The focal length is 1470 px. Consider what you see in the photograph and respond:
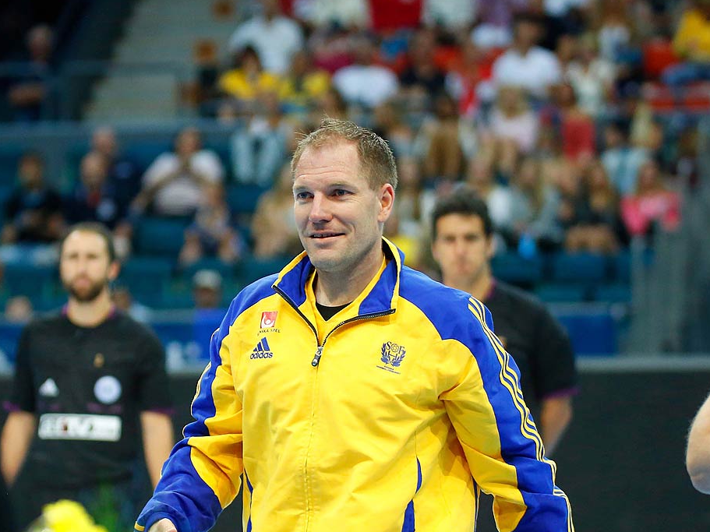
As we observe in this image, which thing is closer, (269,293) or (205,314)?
(269,293)

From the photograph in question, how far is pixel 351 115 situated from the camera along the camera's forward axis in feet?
45.7

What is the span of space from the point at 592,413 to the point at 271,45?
26.5 ft

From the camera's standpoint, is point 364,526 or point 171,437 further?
point 171,437

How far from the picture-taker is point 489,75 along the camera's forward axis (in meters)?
15.5

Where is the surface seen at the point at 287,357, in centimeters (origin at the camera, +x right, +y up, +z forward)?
(-16, -22, 352)

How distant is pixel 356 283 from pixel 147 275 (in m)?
10.3

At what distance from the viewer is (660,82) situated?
14.7 meters

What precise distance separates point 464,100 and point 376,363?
11.8 m

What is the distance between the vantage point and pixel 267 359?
3541 mm

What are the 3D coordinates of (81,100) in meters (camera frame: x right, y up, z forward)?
(-3.31, 2.00, 17.81)

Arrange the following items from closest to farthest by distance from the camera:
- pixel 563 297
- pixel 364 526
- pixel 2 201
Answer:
pixel 364 526 < pixel 563 297 < pixel 2 201

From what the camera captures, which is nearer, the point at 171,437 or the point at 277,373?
the point at 277,373

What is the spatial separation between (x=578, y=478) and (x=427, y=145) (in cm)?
452

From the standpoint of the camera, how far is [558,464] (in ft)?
31.7

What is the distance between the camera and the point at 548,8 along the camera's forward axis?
1626cm

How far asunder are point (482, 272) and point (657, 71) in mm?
9569

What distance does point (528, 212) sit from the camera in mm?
13000

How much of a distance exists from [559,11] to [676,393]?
743 cm

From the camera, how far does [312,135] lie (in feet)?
11.9

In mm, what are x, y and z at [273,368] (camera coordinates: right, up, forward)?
(-194, -245, 3520)

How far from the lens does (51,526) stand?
2.40 metres

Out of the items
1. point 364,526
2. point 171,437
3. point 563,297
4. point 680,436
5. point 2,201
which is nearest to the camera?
point 364,526
